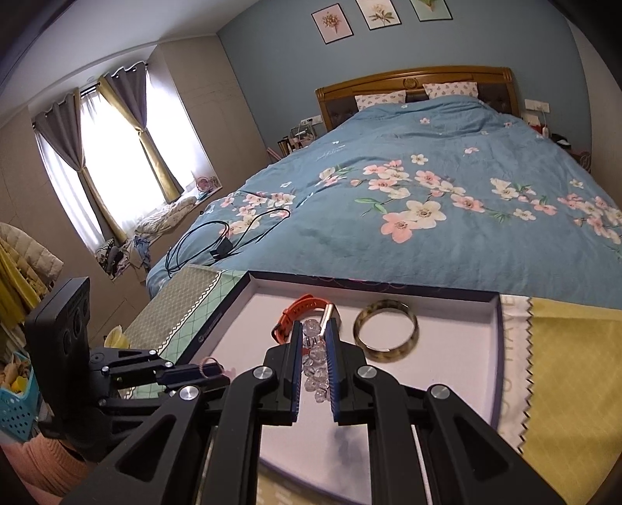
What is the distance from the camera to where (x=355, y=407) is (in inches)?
2.53

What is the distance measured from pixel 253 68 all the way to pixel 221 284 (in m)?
2.81

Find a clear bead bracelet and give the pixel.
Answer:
(317, 365)

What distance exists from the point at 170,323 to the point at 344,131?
5.086ft

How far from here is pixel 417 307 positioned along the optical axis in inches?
8.38

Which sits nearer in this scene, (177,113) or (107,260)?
(107,260)

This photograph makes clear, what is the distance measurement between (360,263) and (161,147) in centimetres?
257.7

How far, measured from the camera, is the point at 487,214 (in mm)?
399

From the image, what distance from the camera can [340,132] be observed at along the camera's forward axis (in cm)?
145.0

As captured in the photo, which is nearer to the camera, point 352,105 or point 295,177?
point 295,177

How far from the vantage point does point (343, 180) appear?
63.4cm

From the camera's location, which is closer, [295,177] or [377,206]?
[377,206]

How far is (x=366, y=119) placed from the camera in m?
1.51

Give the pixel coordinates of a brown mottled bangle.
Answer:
[387, 334]

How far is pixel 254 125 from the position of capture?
2476 millimetres

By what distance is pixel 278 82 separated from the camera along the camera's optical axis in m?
1.97

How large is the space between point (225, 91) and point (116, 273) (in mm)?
2227

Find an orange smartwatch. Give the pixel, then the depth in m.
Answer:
(296, 311), 0.256 m

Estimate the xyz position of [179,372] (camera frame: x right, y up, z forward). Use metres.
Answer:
(-0.111, -0.086, 0.163)

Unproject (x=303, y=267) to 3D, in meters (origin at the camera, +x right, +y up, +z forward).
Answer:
(-0.018, 0.002, 0.460)
